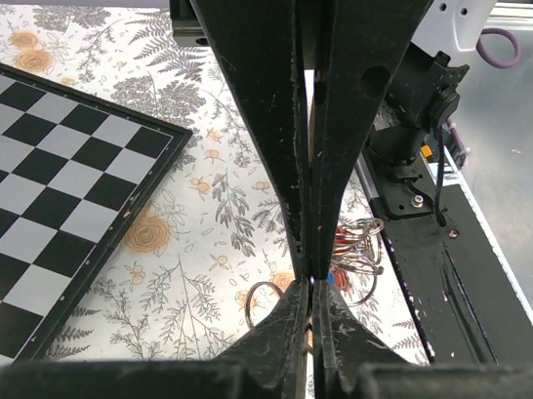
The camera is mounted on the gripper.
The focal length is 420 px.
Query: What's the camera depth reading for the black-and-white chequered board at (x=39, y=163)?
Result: Roughly 0.396 meters.
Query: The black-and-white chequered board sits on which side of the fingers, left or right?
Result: Left, no doubt.
